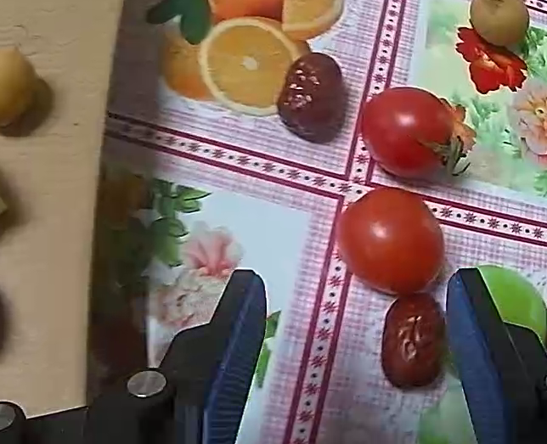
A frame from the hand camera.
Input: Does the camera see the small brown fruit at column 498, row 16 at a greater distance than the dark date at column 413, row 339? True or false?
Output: true
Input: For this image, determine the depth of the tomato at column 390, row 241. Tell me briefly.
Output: Measured from the camera, the tomato at column 390, row 241 is 154 millimetres away.
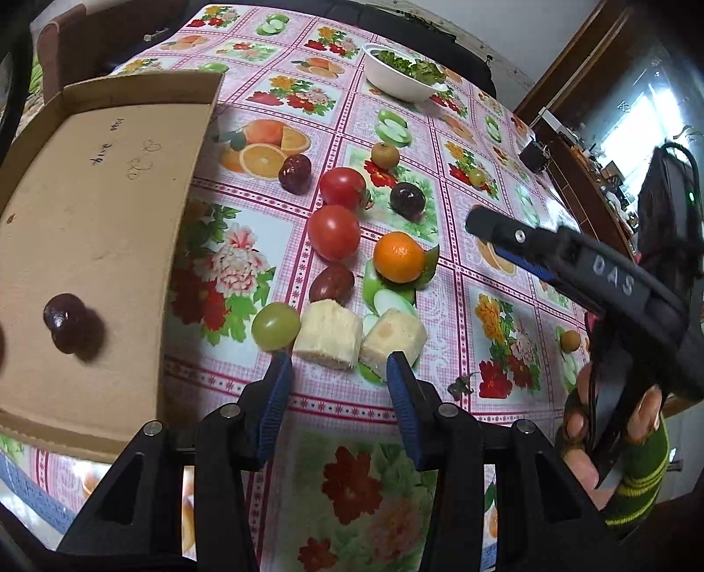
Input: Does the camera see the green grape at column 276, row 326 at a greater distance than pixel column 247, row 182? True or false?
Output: false
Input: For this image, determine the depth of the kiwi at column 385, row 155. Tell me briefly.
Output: Measured from the camera, the kiwi at column 385, row 155 is 219 millimetres away.
